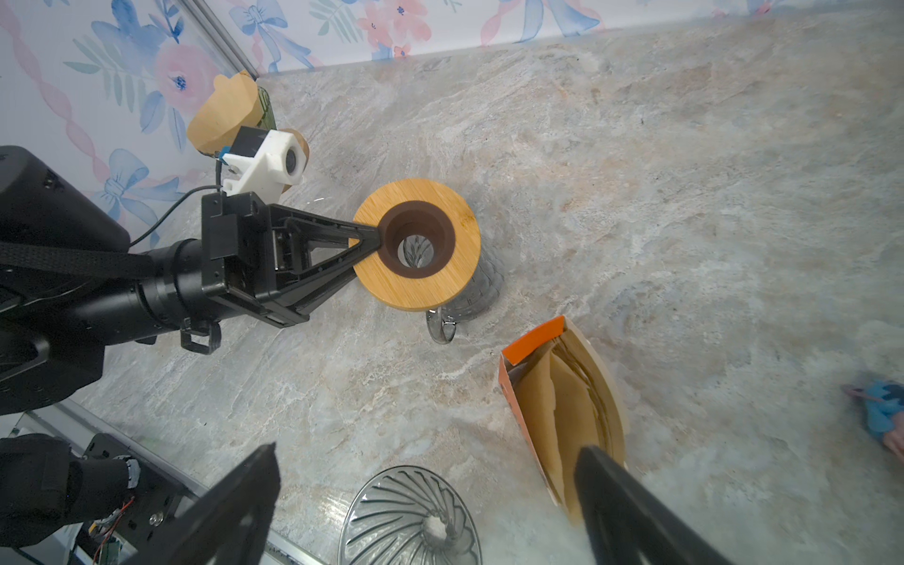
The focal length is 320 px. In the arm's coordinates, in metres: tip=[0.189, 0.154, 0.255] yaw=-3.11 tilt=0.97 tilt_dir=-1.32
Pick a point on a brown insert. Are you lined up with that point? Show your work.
Brown insert: pixel (412, 218)
Where the gripper would land, going straight down: (501, 455)
Gap right in the image ≈ -0.040 m
Gap up in the image ≈ 0.161 m
Image right, in the arm's axes = (cos(yaw), sin(yaw)) = (cos(-3.11), sin(-3.11)) = (-1.000, -0.032)
Image up, in the arm's axes = (-sin(yaw), cos(yaw)) = (0.032, -1.000)
Move = gap right × image right + gap up × image up = -0.040 × (-1.000, -0.032) + 0.161 × (0.032, -1.000) = (0.045, -0.160) m
Target = tip + move = (0.189, 0.154) + (0.045, -0.160) = (0.234, -0.006) m
Length of the move = √(0.045² + (-0.160)²) = 0.166 m
Lined up (within 0.02 m)? 0.166 ≥ 0.02, so no
